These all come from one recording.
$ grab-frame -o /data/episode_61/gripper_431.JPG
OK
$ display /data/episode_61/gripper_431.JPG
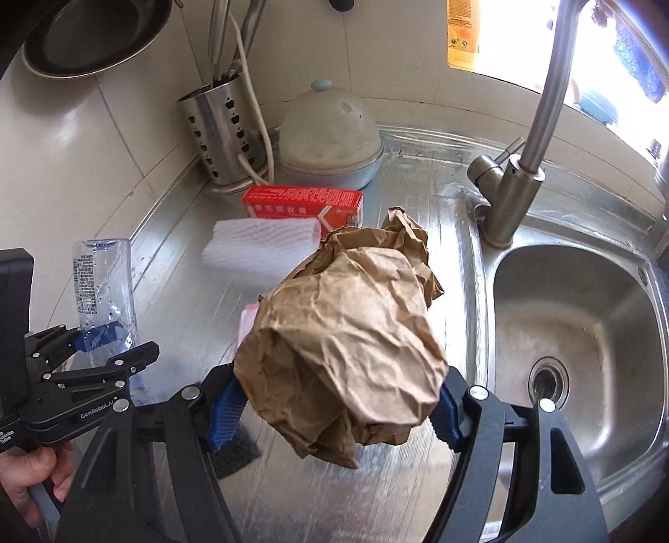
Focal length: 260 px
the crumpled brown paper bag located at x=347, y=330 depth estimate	6.2 cm
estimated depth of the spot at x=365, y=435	6.3 cm
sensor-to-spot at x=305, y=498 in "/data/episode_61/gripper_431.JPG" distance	14.7 cm
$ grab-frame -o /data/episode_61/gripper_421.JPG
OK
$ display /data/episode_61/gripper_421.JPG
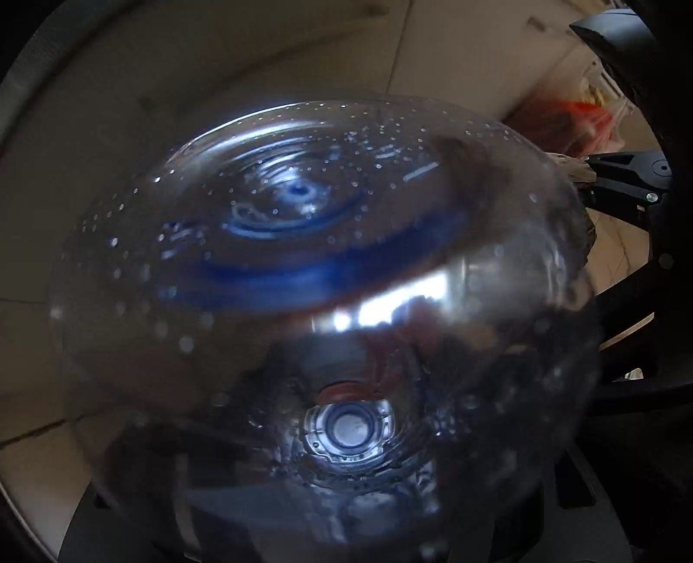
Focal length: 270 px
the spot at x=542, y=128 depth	32.4 cm
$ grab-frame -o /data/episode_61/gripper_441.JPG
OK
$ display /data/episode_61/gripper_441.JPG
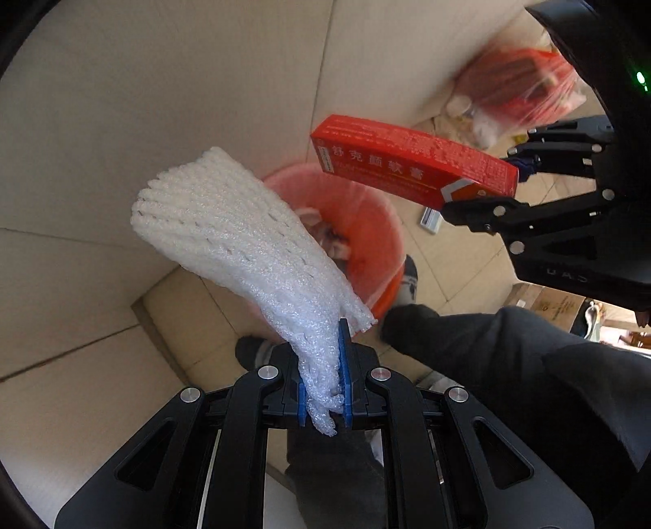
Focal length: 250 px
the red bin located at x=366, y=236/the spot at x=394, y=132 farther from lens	the red bin located at x=366, y=236
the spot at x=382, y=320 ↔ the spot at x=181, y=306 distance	57.6 cm
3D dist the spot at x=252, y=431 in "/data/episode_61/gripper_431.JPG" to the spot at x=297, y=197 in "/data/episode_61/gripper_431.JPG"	23.6 cm
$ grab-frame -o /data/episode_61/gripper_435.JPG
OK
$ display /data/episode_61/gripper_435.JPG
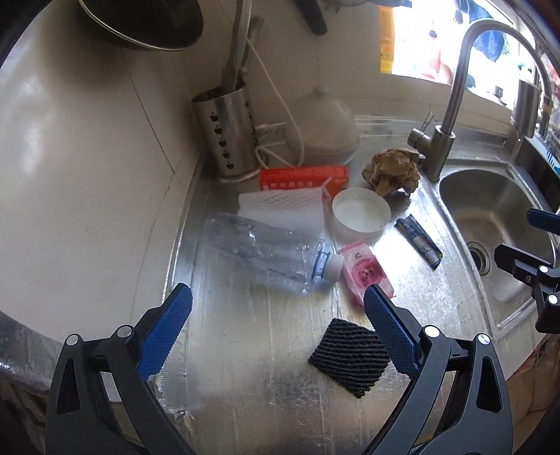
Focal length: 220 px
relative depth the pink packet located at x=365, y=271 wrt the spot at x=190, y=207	-7.6 cm
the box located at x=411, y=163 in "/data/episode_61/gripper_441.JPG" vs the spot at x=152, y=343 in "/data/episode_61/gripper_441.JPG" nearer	the box located at x=411, y=163 in "/data/episode_61/gripper_441.JPG"
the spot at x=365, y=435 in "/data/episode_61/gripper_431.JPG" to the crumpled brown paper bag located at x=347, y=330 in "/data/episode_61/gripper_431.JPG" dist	3.2 cm
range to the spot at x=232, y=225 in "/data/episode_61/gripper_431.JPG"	28.3 cm
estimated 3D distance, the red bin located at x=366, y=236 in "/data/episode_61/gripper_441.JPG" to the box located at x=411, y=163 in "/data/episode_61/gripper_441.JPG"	42.3 cm
